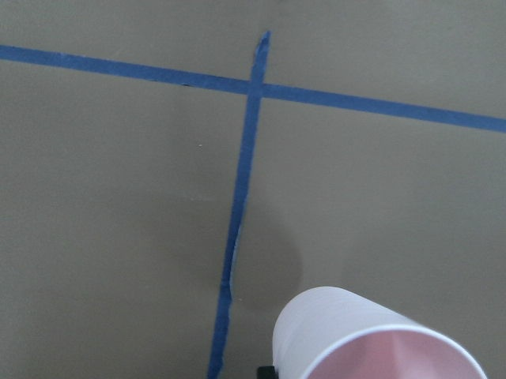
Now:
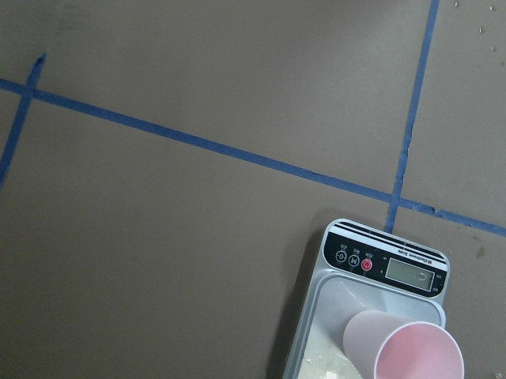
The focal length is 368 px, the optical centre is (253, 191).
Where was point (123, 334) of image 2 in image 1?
out of view
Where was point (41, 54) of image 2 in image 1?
[259, 31]
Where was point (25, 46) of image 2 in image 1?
[237, 24]
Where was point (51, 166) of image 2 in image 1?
[300, 187]
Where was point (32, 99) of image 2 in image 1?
[259, 98]
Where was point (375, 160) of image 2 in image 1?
out of view
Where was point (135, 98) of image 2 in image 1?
[394, 73]
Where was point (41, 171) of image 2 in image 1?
[288, 197]
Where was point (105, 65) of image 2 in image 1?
[347, 34]
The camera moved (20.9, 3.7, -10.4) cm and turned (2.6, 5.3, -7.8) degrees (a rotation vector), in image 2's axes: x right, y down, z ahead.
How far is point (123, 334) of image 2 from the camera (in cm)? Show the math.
Same point in image 1: out of view, so can't triangulate
Depth by eye ~ 36.5 cm
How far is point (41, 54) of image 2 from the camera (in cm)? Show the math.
Same point in image 1: (259, 31)
Lens distortion: small
Corrected for the turn = (259, 31) rotated by (-2.6, -5.3, 7.8) degrees = (245, 50)
Parallax in x = 245 - 41 = 204 px
Pixels from centre = 245 - 253 = -8 px
Depth = (focal length * move right - pixels from centre * move ahead) / parallax = (368 * 20.9 - (-8) * (-10.4)) / 204 = (7691.2 - 83.2) / 204 = 7608 / 204 = 37.3 cm
